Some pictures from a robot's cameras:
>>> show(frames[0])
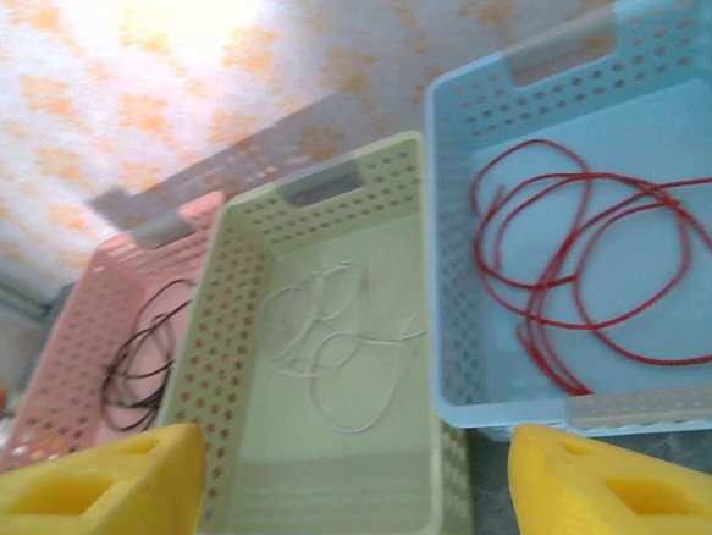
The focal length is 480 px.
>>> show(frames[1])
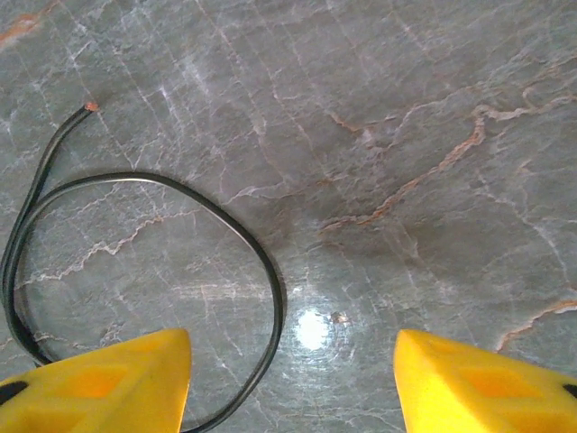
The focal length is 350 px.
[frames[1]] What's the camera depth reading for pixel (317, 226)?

120 mm

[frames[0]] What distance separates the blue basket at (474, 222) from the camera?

401 mm

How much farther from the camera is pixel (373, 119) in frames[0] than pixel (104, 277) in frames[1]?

364 mm

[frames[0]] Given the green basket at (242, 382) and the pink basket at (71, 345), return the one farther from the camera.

the pink basket

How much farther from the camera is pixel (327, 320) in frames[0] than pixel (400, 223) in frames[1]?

308 mm

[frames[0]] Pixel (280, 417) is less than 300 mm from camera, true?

no

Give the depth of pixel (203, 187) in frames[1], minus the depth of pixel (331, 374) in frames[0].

-264 mm

